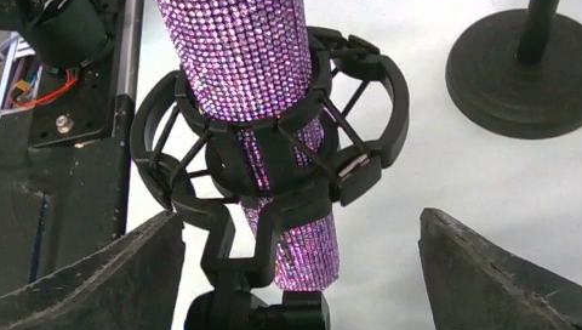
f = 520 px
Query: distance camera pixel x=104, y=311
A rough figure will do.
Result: 0.09 m
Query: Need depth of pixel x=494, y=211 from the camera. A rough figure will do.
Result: 0.33 m
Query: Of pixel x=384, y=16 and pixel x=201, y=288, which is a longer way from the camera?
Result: pixel x=384, y=16
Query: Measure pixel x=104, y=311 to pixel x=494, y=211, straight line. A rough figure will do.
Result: 0.29 m
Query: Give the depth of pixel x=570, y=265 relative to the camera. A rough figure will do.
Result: 0.30 m
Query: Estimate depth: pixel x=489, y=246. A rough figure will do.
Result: 0.11 m
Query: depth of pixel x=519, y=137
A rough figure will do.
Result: 0.35 m
